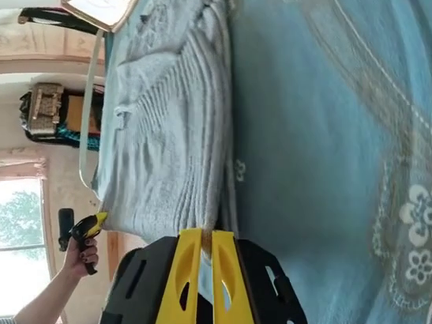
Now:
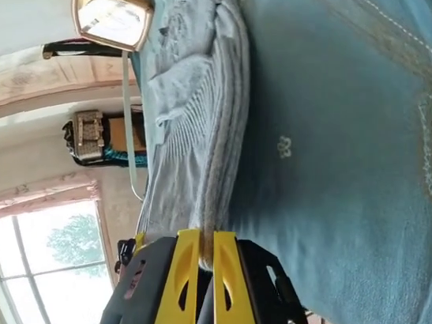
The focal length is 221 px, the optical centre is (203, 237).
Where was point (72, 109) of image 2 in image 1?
[34, 79]
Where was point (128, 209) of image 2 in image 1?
[73, 192]
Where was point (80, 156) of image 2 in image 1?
[33, 130]
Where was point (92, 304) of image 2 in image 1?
[26, 289]
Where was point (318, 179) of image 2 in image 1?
[266, 212]
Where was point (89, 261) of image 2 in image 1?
[28, 243]
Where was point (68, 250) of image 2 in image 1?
[7, 228]
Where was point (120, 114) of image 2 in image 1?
[80, 93]
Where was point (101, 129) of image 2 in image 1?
[59, 105]
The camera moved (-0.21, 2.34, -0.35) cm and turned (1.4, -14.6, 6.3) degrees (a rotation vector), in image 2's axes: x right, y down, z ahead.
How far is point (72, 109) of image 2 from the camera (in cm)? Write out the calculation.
Same point in image 1: (34, 79)
Lens distortion: too large to triangulate
Estimated depth ≈ 176.9 cm
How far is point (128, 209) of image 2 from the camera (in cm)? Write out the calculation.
Same point in image 1: (73, 192)
Lens distortion: too large to triangulate
Estimated depth ≈ 300.5 cm
